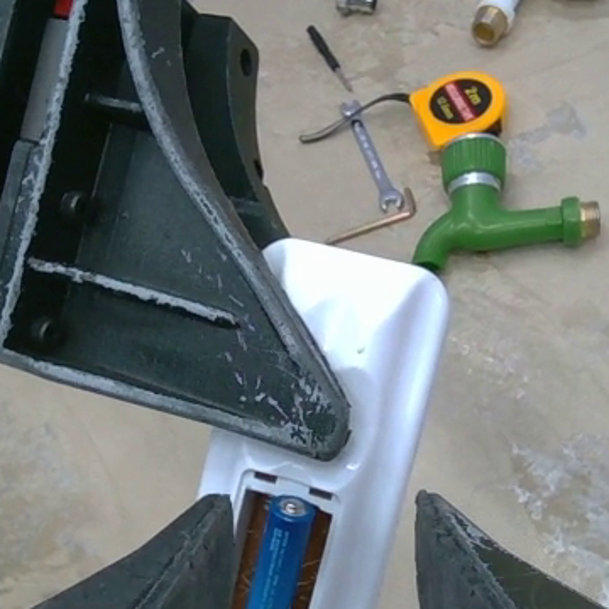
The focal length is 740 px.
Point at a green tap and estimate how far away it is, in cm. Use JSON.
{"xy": [477, 227], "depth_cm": 42.2}
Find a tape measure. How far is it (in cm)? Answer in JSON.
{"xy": [457, 105], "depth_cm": 47.1}
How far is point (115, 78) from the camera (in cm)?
16.5
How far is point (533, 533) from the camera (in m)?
0.358
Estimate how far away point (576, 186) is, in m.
0.443
